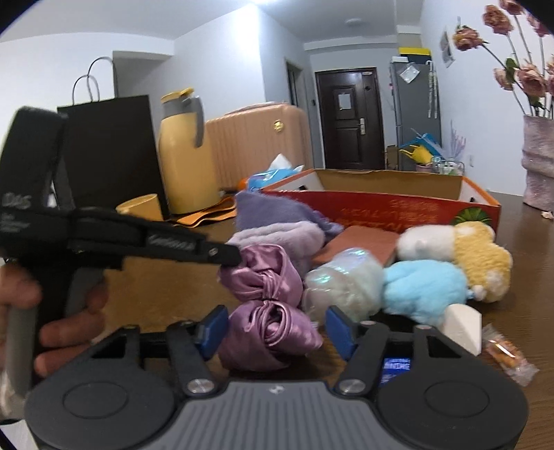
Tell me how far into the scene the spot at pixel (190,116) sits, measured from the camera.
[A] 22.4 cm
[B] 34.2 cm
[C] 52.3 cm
[C]
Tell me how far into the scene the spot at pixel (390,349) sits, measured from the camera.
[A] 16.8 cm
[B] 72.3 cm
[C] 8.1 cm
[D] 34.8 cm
[C]
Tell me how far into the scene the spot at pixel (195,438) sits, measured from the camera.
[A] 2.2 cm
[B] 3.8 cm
[B]
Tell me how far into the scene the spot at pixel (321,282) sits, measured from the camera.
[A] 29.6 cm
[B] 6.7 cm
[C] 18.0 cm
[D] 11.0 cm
[C]
